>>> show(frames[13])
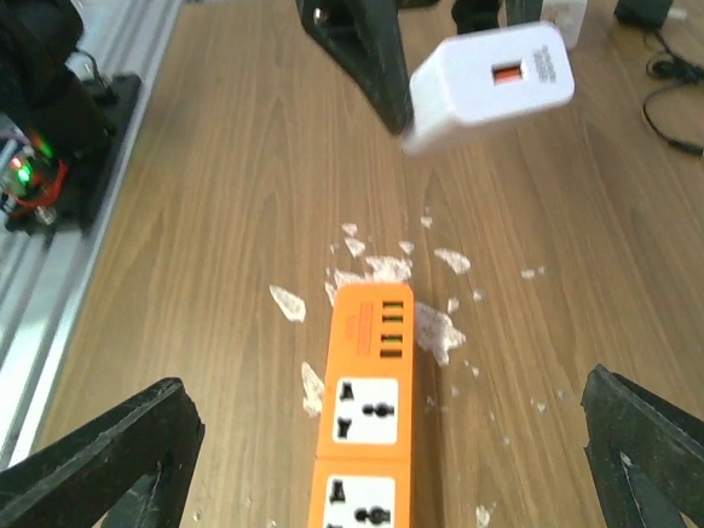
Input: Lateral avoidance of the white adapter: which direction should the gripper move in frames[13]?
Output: left
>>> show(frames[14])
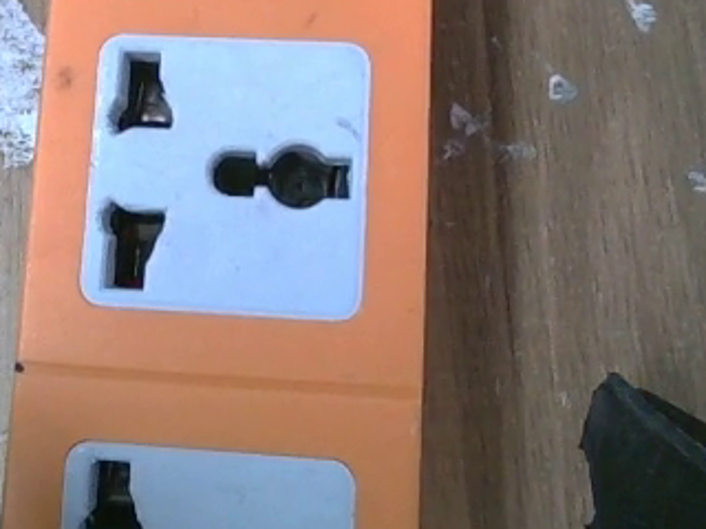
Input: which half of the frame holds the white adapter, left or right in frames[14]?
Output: left
